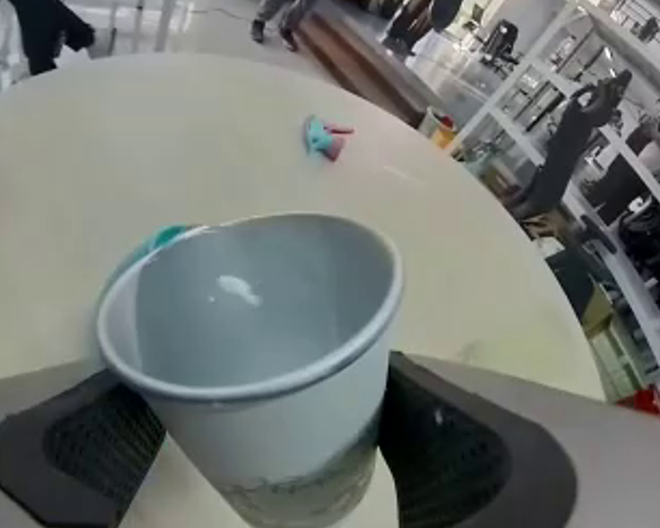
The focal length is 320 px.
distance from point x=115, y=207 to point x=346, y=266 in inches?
9.5
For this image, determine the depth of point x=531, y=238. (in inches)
54.6
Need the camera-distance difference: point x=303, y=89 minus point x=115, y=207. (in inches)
10.7
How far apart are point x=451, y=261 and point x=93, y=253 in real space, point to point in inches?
16.6
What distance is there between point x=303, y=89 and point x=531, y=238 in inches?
51.3
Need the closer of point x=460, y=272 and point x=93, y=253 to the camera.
point x=93, y=253
